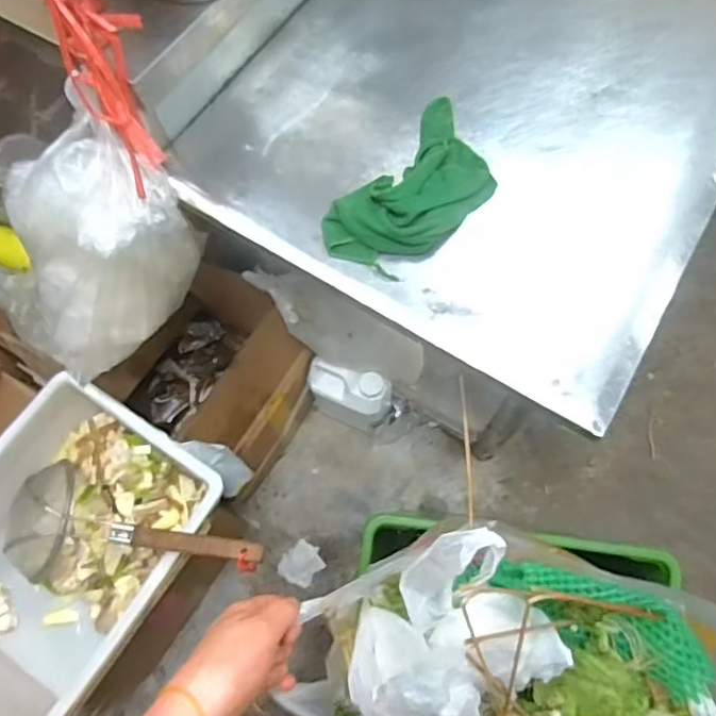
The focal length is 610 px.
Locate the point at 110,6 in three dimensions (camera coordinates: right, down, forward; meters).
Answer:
(-0.278, -0.395, 0.683)

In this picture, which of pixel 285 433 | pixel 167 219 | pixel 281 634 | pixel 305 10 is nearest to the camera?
pixel 281 634

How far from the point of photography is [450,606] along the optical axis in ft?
1.864

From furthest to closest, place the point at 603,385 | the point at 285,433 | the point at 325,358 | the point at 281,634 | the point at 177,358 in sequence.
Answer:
the point at 177,358, the point at 285,433, the point at 325,358, the point at 603,385, the point at 281,634

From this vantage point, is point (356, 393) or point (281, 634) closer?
point (281, 634)

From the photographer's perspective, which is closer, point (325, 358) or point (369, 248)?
point (369, 248)

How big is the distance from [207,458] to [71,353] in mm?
246

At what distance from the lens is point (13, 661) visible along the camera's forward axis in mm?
957

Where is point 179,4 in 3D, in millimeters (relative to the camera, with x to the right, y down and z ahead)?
(-201, -398, 681)

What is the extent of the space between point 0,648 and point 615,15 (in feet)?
4.174

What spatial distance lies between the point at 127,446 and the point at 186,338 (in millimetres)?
403

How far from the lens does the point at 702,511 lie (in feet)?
3.914

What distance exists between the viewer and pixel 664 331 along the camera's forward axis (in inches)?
53.94

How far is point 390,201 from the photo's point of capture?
0.661 metres

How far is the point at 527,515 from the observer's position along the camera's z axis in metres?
1.221

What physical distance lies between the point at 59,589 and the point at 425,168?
2.670ft

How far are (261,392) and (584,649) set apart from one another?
635 mm

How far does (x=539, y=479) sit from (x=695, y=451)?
1.037 ft

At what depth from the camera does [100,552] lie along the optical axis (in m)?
0.943

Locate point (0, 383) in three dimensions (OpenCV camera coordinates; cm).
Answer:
(-61.9, 4.3, 109.3)

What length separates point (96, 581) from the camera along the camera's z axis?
94.8cm

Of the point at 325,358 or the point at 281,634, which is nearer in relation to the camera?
the point at 281,634

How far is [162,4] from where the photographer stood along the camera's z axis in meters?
0.682
